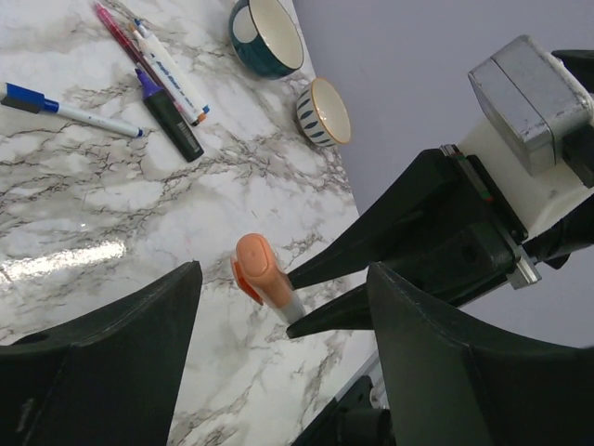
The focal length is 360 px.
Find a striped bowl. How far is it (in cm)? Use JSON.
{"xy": [325, 111], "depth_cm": 56.2}
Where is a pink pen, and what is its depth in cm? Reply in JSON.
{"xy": [125, 38], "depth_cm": 34.8}
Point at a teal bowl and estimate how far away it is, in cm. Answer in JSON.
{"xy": [267, 35], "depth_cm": 45.9}
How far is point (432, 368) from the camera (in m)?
0.081
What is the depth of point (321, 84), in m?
0.579
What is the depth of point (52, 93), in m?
0.285
